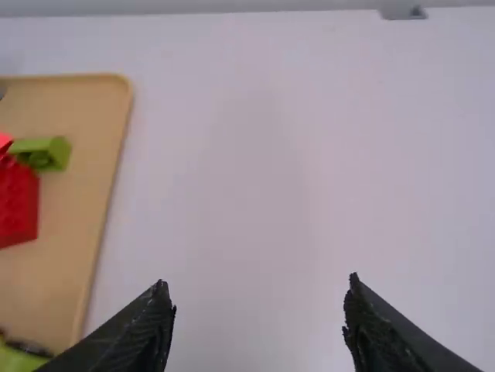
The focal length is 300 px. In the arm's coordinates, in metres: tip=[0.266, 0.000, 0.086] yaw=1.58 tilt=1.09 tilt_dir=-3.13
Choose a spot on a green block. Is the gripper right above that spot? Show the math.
Green block: pixel (45, 154)
Spot straight below the gripper: (257, 356)
Gap right in the picture ≈ -0.187 m
Gap up in the picture ≈ 0.154 m
Picture right, in the arm's axes = (cos(yaw), sin(yaw)) = (cos(1.58), sin(1.58)) = (-0.009, 1.000)
Picture up, in the arm's axes = (-sin(yaw), cos(yaw)) = (-1.000, -0.009)
Move = gap right · picture right + gap up · picture up = -0.187 · (-0.009, 1.000) + 0.154 · (-1.000, -0.009) = (-0.152, -0.188) m
Goal = tip + move = (0.266, 0.000) + (-0.152, -0.188) = (0.114, -0.188) m
Distance to move = √((-0.152)² + (-0.188)²) = 0.242 m
Lined up (within 0.02 m)? 0.242 ≥ 0.02, so no
